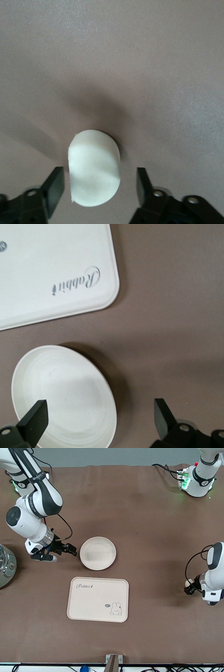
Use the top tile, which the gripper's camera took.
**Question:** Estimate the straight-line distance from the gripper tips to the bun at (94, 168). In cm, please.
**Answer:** 3 centimetres

